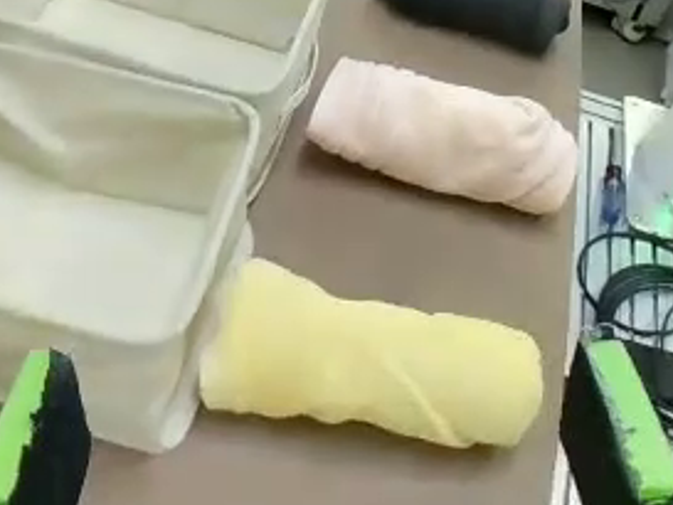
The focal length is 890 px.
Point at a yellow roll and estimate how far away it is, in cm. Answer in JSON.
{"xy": [371, 355], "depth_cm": 57.2}
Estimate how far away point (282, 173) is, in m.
0.770
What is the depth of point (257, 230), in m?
0.722
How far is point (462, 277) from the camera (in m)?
0.728
